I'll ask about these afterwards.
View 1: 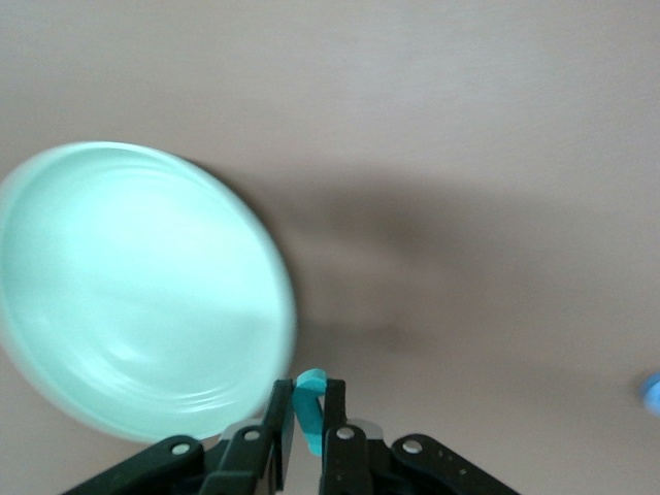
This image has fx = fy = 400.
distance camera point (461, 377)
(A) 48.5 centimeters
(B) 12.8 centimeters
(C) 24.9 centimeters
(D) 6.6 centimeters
(C)
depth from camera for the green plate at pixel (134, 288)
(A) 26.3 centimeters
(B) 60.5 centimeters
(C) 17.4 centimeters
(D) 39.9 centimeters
(A)
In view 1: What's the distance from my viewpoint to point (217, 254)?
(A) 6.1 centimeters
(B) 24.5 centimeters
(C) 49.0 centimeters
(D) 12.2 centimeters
(B)
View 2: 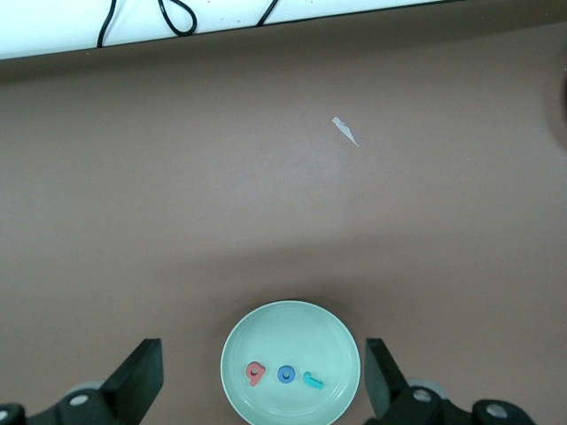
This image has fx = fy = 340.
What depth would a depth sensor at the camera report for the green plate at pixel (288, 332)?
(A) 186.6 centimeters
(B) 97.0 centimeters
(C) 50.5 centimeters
(C)
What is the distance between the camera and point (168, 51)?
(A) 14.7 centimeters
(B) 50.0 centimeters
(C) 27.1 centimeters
(B)
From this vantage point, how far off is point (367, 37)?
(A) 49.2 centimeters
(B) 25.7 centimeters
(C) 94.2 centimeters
(A)
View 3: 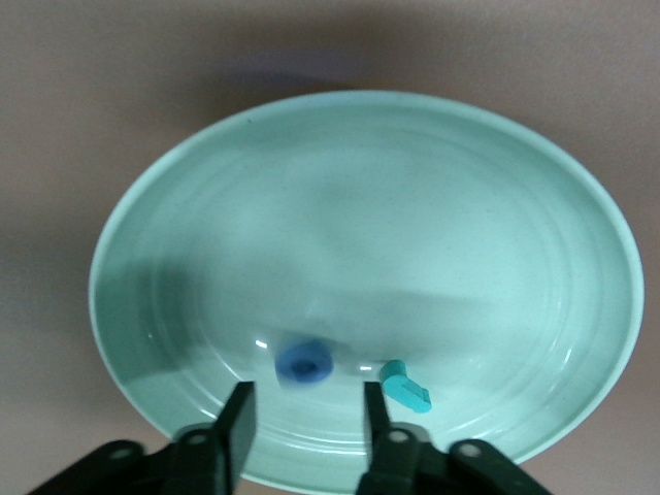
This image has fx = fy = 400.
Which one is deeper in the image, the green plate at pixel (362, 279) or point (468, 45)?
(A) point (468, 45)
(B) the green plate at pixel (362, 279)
(B)
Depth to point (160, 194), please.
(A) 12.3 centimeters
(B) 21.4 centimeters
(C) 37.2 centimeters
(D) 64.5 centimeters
(A)
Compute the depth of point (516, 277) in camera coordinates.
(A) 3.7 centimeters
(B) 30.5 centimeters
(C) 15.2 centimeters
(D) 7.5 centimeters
(C)
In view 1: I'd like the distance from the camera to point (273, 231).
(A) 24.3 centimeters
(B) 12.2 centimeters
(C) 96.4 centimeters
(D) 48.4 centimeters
(A)
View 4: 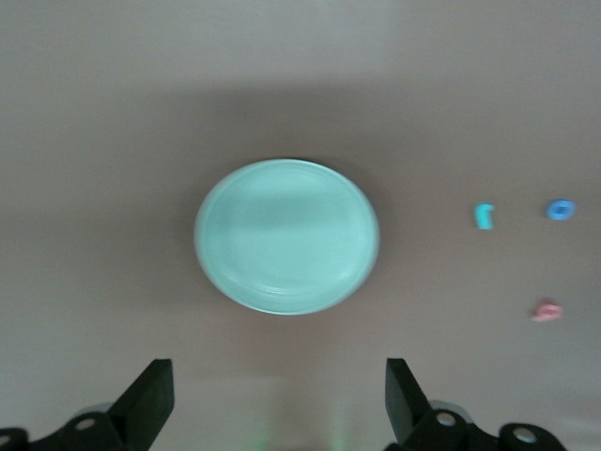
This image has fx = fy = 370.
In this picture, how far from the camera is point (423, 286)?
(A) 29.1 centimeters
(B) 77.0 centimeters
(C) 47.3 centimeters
(C)
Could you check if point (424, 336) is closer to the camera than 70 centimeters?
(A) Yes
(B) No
(A)
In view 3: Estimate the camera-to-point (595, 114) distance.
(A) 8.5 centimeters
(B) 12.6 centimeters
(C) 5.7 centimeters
(B)
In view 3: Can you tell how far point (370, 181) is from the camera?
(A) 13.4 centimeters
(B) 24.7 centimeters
(A)
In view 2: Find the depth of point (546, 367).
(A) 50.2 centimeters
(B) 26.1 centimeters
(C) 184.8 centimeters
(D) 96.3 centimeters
(A)
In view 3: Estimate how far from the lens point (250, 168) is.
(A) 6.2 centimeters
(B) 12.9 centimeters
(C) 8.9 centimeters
(B)
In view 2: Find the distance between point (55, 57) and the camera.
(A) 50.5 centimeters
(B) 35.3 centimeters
(A)
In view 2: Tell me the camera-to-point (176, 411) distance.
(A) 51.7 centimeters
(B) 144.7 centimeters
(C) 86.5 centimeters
(A)
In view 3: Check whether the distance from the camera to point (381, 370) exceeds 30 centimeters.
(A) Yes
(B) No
(B)
